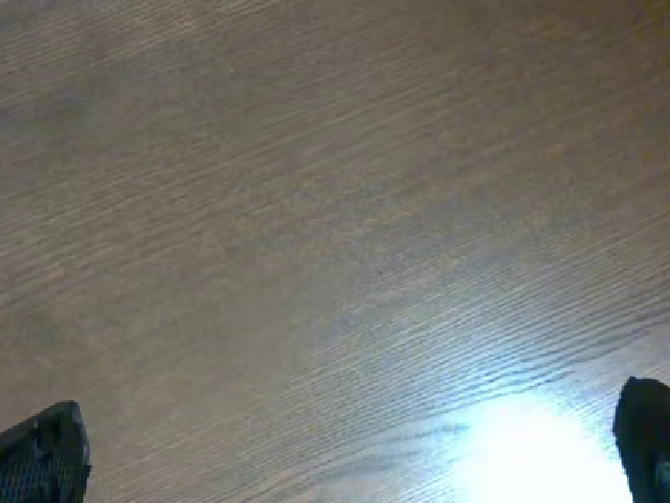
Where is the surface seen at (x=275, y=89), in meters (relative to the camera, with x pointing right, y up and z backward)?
(-0.034, 0.092, -0.283)

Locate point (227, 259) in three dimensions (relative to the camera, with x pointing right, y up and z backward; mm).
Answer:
(-61, -5, -279)

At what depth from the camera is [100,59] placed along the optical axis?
0.27 metres

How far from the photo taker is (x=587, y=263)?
31.5 centimetres

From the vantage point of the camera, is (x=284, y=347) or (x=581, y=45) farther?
(x=581, y=45)

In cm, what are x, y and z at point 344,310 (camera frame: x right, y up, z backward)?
(0.5, -3.4, -29.0)

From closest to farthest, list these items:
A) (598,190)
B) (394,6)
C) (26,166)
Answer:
(26,166)
(394,6)
(598,190)

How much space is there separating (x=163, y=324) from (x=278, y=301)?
6.5cm

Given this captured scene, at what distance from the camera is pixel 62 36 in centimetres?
26.4

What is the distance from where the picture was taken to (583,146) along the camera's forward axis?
0.31 meters

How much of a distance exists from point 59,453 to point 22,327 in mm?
218

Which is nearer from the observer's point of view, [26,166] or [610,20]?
[26,166]

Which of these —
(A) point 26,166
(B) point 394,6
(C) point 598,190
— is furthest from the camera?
(C) point 598,190

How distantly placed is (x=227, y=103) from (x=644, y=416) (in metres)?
0.25

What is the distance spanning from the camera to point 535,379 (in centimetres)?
31.0

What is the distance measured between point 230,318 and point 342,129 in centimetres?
12.6

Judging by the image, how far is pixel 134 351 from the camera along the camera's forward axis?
272mm

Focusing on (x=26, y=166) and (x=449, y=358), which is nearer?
(x=26, y=166)

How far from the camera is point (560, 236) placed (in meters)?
0.31

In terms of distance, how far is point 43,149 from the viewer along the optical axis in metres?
0.26

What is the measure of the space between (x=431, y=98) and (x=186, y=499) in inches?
10.67

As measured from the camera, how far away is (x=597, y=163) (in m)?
0.32

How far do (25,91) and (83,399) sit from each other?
169 mm
